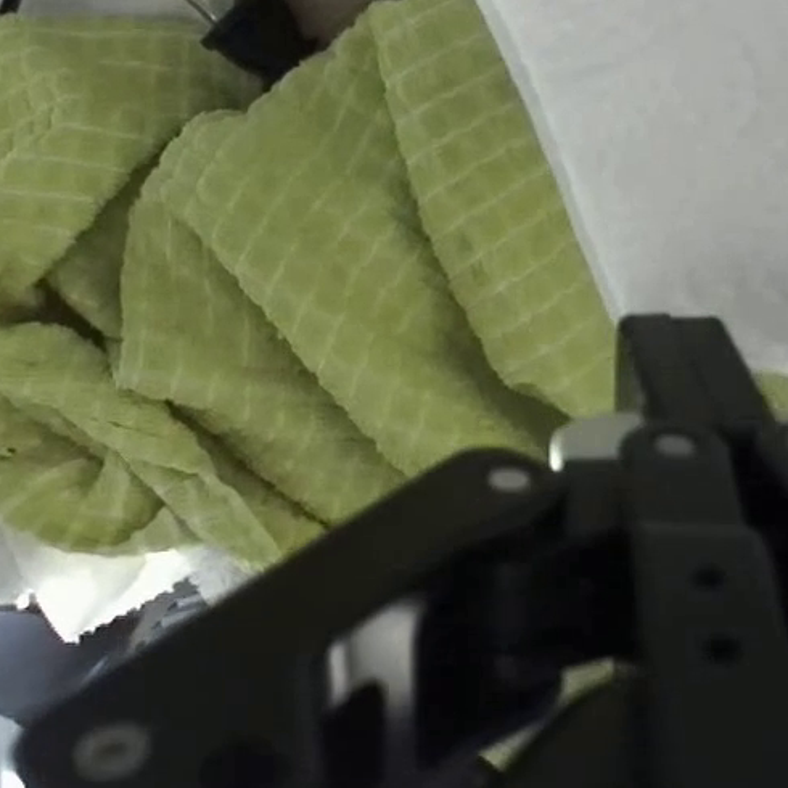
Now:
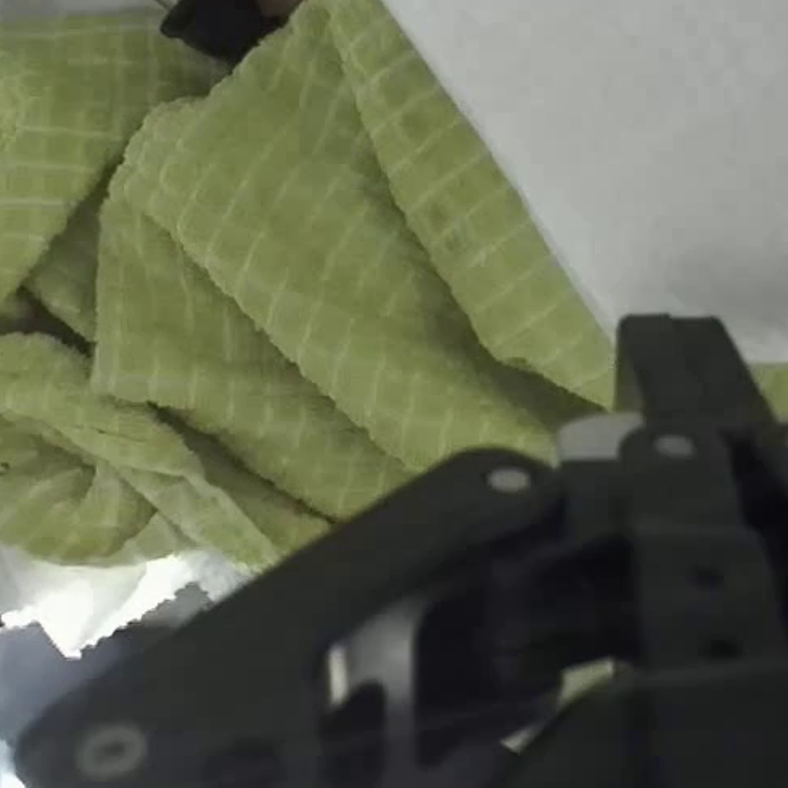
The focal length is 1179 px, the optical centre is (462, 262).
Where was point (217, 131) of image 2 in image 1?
[256, 145]
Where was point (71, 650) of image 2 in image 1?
[70, 635]
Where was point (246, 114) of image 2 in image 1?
[284, 132]
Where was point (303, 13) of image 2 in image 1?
[347, 40]
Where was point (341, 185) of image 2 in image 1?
[371, 207]
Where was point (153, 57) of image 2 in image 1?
[186, 65]
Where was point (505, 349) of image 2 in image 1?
[516, 375]
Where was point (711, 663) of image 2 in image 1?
on the gripper
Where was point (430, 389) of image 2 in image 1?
[439, 407]
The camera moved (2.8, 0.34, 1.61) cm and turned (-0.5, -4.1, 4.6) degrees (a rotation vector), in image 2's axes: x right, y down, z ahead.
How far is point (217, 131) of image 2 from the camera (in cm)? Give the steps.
Match in image 1: (256, 145)
Lens distortion: small
Without the rotation = (256, 145) rotated by (0.5, 4.1, -4.6) degrees = (333, 149)
Parallax in x = 333 - 217 = 116 px
Pixels from centre = 333 - 462 = -129 px
Depth = (focal length × move right - pixels from centre × move ahead) / parallax = (1179 × 2.8 - (-129) × 1.61) / 116 = (3301.2 - (-207.69)) / 116 = 3508.89 / 116 = 30.2 cm
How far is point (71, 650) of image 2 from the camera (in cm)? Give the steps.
Match in image 1: (70, 635)
Lens distortion: small
Without the rotation = (70, 635) rotated by (0.5, 4.1, -4.6) degrees = (192, 643)
Parallax in x = 192 - 71 = 121 px
Pixels from centre = 192 - 462 = -270 px
Depth = (focal length × move right - pixels from centre × move ahead) / parallax = (1179 × 2.8 - (-270) × 1.61) / 121 = (3301.2 - (-434.7)) / 121 = 3735.9 / 121 = 30.9 cm
